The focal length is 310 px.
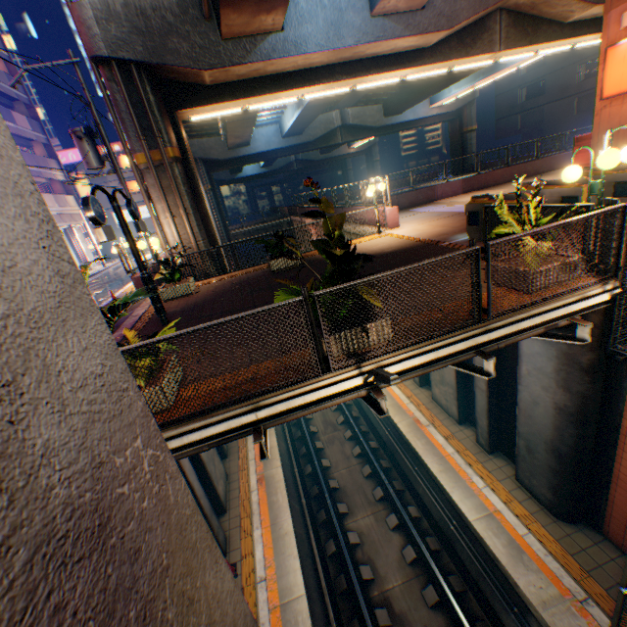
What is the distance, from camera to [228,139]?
26.3m

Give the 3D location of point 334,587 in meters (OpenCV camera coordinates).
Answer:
(0.57, 7.40, 8.48)

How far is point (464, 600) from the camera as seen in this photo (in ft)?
25.1

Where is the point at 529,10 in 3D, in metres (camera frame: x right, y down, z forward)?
(9.36, -13.13, 13.58)

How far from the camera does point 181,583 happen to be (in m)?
2.02

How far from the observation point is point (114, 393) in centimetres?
189

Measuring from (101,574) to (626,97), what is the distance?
58.5 ft

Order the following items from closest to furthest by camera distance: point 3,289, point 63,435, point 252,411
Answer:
point 3,289 < point 63,435 < point 252,411

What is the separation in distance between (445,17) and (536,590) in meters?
17.9

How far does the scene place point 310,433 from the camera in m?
14.0

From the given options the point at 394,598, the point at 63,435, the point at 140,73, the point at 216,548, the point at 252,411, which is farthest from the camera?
the point at 140,73

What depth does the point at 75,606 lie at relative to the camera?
1191mm

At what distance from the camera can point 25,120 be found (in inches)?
1027

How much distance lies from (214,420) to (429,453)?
27.9 feet

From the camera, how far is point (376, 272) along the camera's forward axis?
847 centimetres

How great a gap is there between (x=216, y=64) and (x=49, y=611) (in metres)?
13.7

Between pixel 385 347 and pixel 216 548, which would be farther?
pixel 385 347

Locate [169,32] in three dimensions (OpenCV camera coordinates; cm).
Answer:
(-464, -908, 1014)

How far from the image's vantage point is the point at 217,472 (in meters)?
10.1

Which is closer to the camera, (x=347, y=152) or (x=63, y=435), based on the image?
(x=63, y=435)

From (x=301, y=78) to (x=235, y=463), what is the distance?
15271mm

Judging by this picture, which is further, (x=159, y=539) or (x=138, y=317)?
(x=138, y=317)

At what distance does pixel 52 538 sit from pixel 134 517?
24.2 inches
